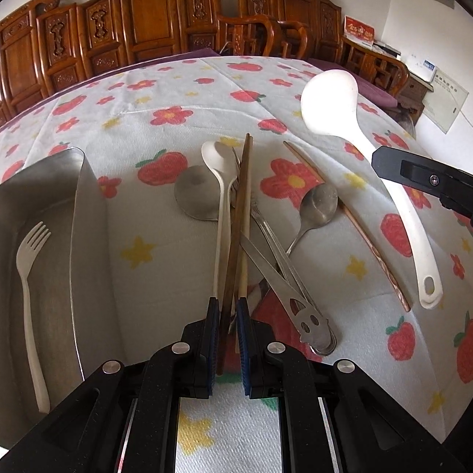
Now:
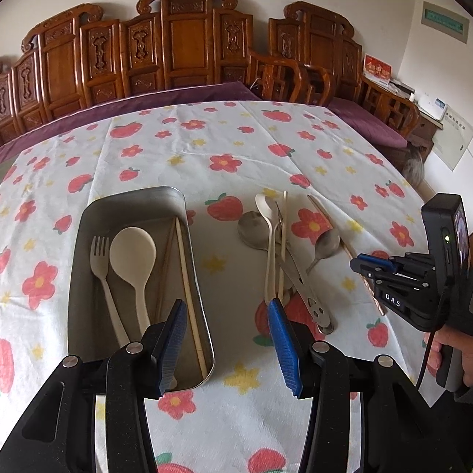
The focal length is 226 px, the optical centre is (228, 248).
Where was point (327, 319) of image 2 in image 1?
[326, 334]
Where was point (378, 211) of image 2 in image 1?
hidden
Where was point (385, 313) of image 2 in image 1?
[410, 307]
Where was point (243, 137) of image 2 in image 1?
[199, 87]
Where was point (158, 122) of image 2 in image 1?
[104, 90]
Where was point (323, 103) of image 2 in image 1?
[300, 57]
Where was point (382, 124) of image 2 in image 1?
[369, 84]
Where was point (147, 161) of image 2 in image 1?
[80, 131]
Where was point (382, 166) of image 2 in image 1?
[377, 116]
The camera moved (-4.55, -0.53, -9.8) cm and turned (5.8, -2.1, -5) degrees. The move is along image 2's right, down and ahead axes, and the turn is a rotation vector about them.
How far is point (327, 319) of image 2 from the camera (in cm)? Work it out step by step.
Same point in image 1: (326, 334)
Lens distortion: too large to triangulate
Estimated depth ≈ 22.1 cm
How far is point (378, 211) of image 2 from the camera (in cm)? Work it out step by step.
Same point in image 1: hidden, so can't triangulate
Estimated depth ≈ 33.1 cm
